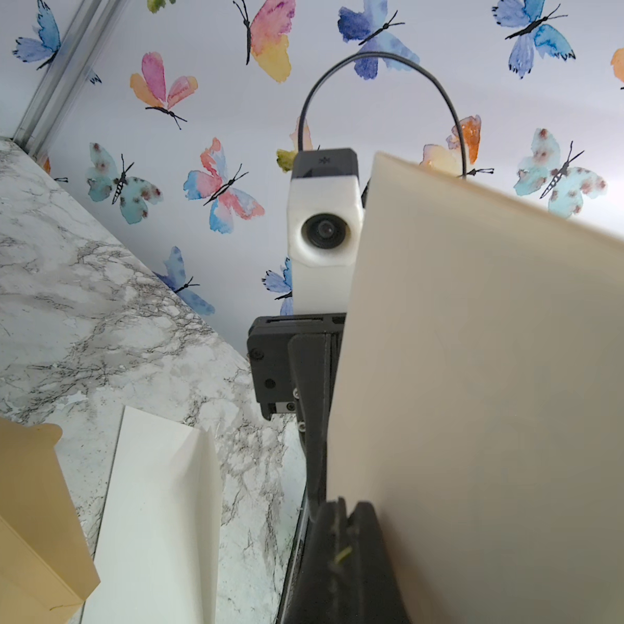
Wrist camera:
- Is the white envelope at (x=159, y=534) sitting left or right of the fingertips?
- left
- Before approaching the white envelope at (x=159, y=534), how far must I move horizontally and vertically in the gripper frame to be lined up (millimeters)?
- left 185 mm, down 259 mm
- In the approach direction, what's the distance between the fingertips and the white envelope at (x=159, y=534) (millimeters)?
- 164 mm
